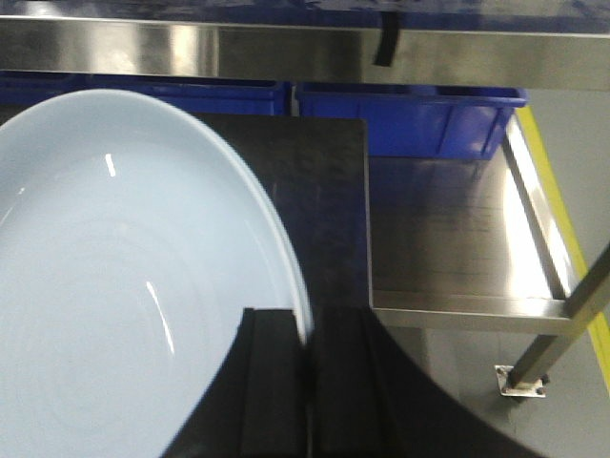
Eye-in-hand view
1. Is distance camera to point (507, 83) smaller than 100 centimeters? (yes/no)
yes
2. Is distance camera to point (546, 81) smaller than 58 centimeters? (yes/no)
yes
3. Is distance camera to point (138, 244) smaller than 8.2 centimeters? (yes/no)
no
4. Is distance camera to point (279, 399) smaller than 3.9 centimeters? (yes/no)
no
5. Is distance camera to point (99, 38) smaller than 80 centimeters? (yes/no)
yes
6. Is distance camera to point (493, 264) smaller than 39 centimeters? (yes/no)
no
